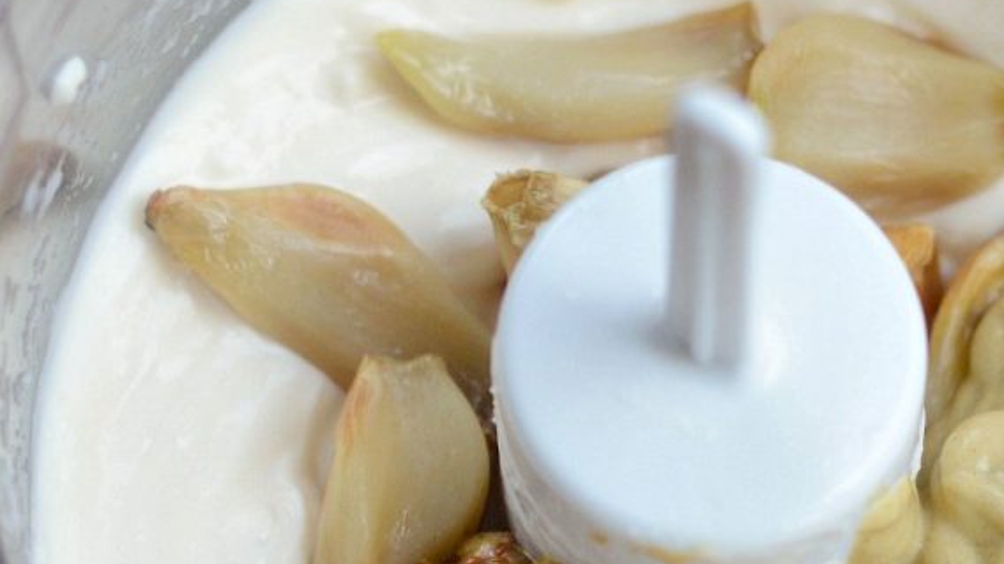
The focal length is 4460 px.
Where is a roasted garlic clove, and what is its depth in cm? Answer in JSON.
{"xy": [571, 76], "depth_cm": 38.7}
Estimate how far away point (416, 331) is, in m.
0.376
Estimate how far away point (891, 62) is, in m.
0.386
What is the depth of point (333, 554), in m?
0.366
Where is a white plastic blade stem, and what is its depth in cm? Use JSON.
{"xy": [714, 227], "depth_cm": 33.0}
